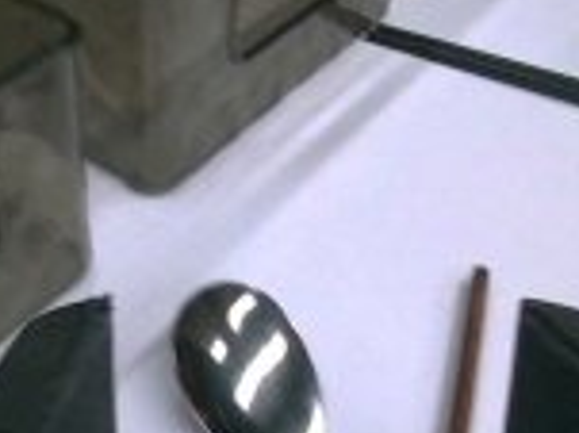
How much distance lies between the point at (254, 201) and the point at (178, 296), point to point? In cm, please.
4.7 cm
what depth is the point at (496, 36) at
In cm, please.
35.4 cm
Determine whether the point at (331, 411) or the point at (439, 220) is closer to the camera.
The point at (331, 411)
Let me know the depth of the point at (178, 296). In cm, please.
23.5 cm
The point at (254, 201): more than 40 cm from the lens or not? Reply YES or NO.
NO
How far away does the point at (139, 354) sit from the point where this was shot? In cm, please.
22.0 cm
